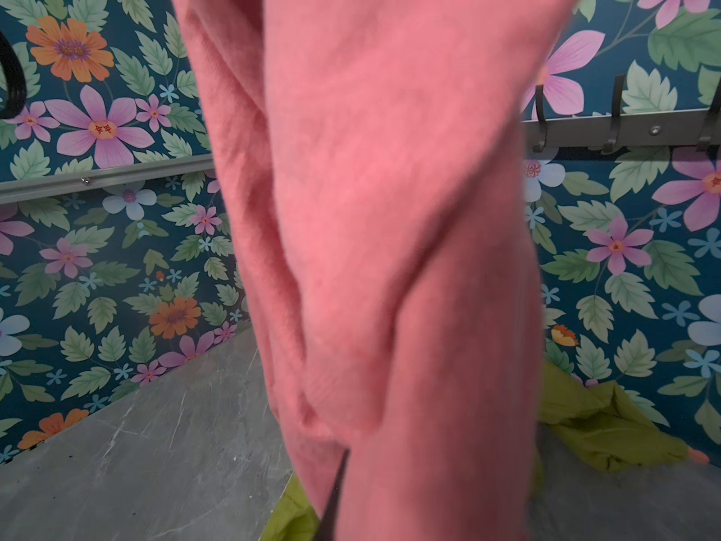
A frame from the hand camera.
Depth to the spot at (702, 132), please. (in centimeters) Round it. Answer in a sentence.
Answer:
The picture puts the spot at (702, 132) at a depth of 28 centimetres.
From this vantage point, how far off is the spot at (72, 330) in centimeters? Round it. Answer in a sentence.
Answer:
From the lens, the spot at (72, 330) is about 61 centimetres away.
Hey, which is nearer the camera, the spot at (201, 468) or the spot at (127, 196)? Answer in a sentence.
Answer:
Of the spot at (201, 468) and the spot at (127, 196), the lower depth value goes to the spot at (201, 468).
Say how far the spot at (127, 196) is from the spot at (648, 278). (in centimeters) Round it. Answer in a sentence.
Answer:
The direct distance between the spot at (127, 196) and the spot at (648, 278) works out to 89 centimetres.
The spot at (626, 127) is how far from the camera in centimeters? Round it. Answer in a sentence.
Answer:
The spot at (626, 127) appears at a camera distance of 32 centimetres.
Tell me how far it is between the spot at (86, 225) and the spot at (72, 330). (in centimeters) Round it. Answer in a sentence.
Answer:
Measured point to point, the spot at (86, 225) and the spot at (72, 330) are 19 centimetres apart.
